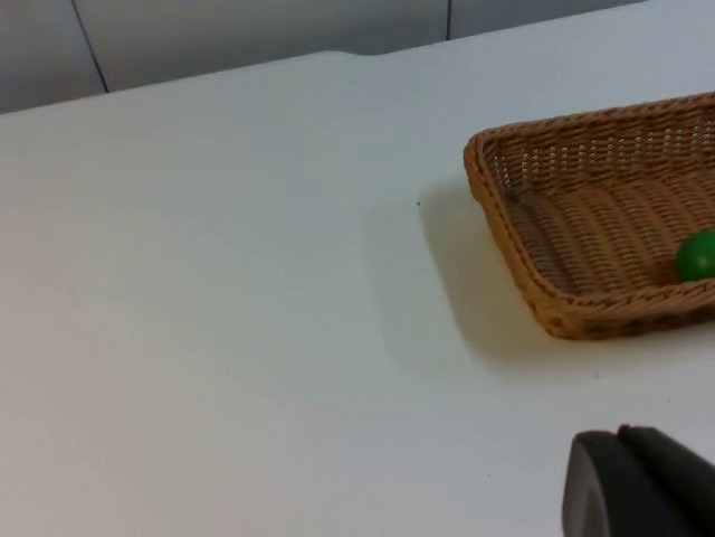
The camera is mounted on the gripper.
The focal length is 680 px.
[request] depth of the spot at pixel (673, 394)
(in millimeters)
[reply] 454 millimeters, roughly.
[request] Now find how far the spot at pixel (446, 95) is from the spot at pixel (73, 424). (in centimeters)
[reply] Roughly 46.9 centimeters in a straight line.
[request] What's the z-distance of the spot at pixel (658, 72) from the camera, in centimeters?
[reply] About 70.3 centimeters.
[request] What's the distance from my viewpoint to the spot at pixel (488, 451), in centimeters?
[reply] Maybe 43.7 centimeters.
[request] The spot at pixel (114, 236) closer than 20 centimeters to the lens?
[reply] No.
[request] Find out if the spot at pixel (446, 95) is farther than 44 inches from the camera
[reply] No.
